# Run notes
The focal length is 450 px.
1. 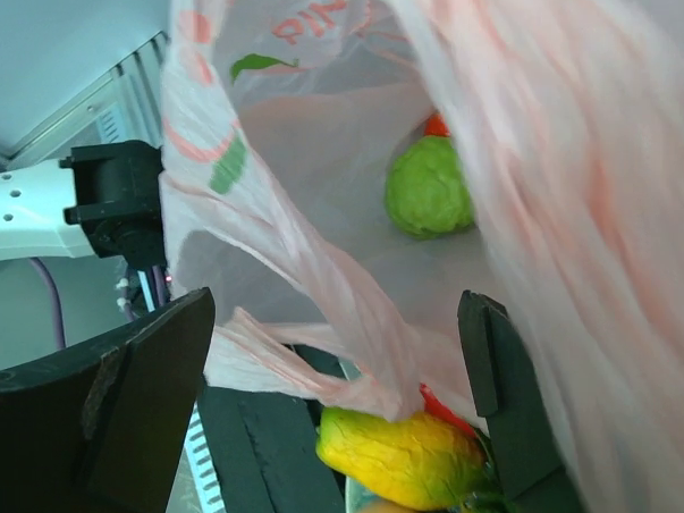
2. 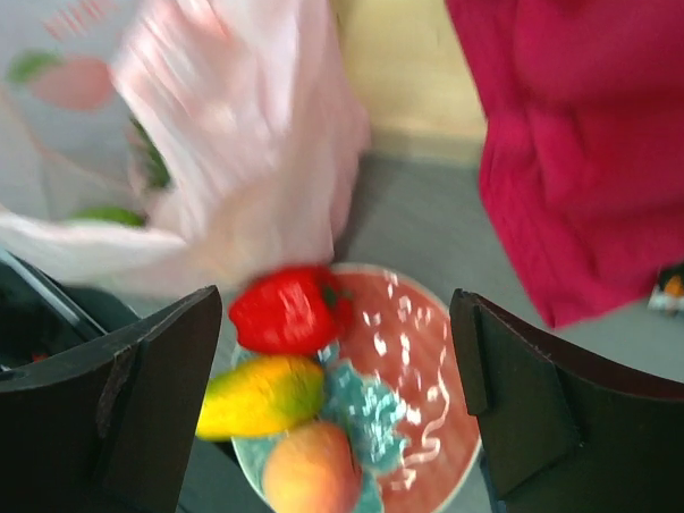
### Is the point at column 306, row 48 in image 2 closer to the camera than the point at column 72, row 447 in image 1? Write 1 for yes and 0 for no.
0

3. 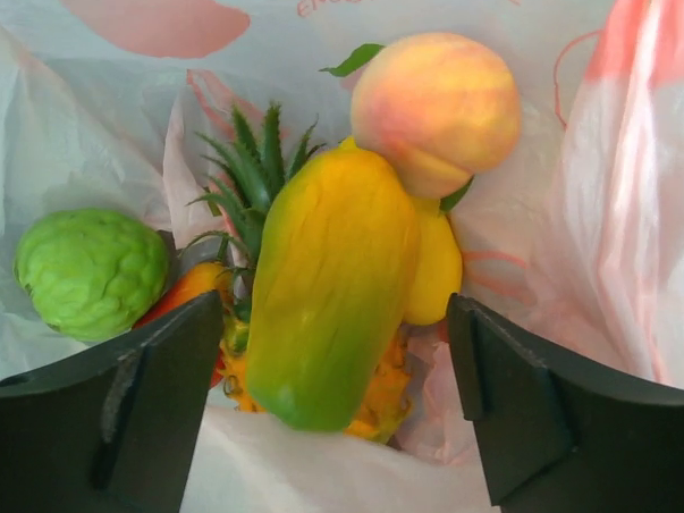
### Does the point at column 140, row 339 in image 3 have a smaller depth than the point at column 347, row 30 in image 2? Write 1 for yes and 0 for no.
1

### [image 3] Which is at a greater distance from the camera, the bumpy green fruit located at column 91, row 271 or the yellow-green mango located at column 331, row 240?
bumpy green fruit

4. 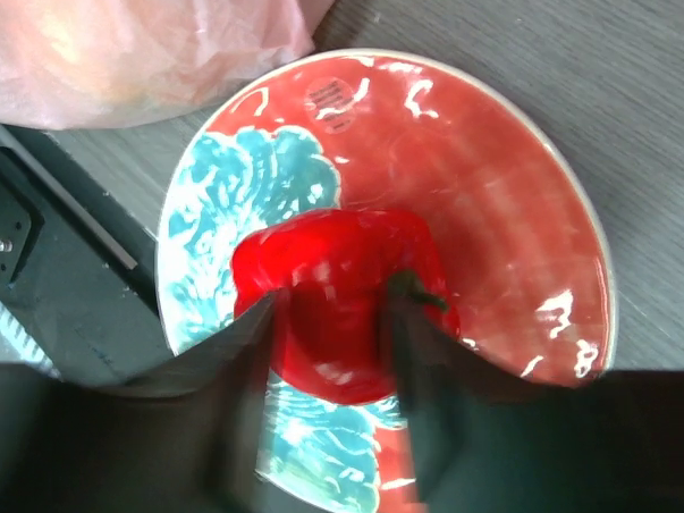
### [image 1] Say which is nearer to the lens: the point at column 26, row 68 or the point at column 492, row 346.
point at column 492, row 346

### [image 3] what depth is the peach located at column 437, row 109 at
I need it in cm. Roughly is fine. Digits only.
17

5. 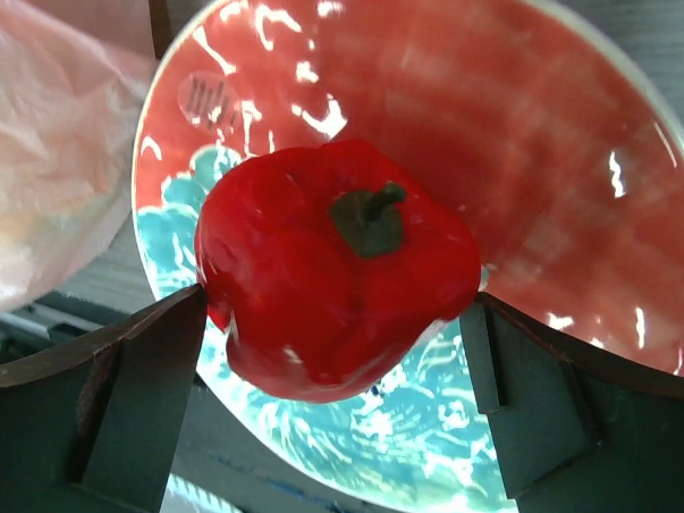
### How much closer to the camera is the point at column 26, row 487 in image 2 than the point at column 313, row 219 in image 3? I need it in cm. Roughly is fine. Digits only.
9

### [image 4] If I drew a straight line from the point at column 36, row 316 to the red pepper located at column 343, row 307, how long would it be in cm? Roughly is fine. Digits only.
29

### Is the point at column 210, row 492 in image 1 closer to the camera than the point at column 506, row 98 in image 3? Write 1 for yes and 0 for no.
0

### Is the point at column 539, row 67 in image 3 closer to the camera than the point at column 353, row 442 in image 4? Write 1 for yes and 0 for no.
1

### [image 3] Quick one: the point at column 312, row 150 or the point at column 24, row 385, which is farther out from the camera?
point at column 312, row 150

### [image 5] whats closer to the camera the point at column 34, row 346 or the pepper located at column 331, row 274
pepper located at column 331, row 274

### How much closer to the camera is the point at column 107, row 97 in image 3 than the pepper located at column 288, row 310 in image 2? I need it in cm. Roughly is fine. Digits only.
10

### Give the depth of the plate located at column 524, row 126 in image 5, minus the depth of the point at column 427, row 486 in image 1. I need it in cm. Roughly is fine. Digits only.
-14

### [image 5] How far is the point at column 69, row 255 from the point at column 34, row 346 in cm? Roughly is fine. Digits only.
20

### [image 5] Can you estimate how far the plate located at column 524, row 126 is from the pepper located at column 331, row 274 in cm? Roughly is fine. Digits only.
7

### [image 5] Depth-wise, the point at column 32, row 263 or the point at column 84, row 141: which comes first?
point at column 84, row 141

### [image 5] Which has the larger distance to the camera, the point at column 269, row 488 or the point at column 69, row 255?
point at column 269, row 488

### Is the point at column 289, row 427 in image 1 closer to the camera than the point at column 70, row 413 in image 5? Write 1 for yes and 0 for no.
0

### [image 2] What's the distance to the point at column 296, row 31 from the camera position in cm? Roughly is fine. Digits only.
21

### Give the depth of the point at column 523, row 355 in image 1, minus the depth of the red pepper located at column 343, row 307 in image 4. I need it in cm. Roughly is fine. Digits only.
-4

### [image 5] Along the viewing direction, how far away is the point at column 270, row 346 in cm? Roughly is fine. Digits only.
11

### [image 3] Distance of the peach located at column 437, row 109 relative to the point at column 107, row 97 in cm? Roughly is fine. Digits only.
18

